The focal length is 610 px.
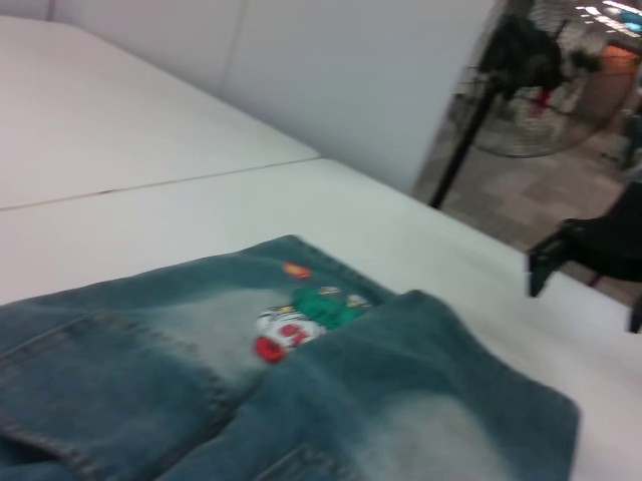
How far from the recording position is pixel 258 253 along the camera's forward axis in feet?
1.872

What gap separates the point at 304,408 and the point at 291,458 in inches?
1.53

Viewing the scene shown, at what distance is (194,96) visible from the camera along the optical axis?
104.7 cm

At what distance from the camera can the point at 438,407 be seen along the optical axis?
441mm

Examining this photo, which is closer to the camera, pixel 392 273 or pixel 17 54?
pixel 392 273

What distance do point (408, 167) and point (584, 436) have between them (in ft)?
1.866

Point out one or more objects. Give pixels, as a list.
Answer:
- standing fan [512, 80]

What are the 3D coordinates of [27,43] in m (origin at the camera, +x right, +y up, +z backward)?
(-0.456, 0.320, -0.982)

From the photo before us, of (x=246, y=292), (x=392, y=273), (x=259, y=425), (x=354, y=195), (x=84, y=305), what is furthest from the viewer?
(x=354, y=195)

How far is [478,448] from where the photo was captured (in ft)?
1.368

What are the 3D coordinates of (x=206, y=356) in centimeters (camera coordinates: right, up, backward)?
(-7.2, -7.5, -40.8)

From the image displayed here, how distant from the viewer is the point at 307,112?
1.033 metres

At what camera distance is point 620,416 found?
0.538 metres

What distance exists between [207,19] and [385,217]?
0.522 m

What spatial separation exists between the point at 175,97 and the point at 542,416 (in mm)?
753

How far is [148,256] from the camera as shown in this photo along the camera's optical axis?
1.663ft

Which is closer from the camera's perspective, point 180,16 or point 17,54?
point 17,54

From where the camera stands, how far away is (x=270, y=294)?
513mm
